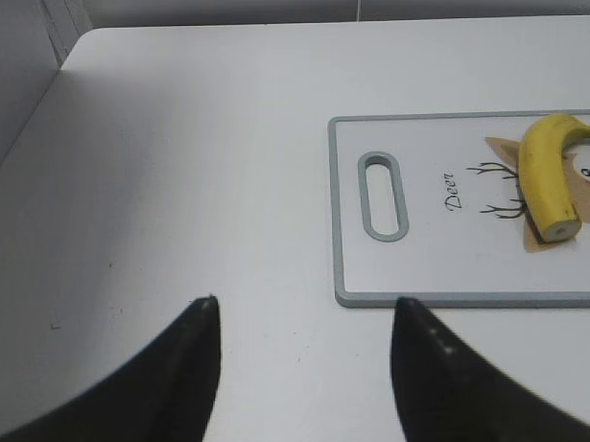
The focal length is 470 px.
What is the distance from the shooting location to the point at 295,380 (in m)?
0.351

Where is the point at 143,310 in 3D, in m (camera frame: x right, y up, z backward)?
(-0.125, -0.074, -0.393)

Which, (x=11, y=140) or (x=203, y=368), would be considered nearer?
(x=203, y=368)

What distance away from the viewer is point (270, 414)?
0.337m

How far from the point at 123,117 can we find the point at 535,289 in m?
0.464

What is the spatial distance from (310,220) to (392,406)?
17.7cm

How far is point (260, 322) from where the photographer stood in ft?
1.249

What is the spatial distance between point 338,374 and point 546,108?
382 millimetres

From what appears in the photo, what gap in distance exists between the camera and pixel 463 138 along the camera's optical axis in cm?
49.3

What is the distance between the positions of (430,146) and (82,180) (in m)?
0.363

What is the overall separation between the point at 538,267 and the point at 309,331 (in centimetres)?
19.7

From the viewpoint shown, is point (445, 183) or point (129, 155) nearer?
point (445, 183)

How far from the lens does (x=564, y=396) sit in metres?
0.335

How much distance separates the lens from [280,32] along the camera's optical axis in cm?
65.4

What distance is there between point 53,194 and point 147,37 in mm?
295

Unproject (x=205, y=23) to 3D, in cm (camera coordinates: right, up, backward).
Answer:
(-13.5, 29.8, -70.7)

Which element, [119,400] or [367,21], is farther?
[367,21]

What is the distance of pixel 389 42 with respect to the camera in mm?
622

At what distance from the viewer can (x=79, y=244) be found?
1.438 feet

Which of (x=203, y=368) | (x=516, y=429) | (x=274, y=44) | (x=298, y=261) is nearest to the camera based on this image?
(x=516, y=429)

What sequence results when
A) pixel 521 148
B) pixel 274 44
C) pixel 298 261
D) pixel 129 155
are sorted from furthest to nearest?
pixel 274 44, pixel 129 155, pixel 521 148, pixel 298 261

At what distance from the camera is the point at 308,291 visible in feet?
1.299

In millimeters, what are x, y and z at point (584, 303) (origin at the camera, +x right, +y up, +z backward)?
(228, -65, -375)
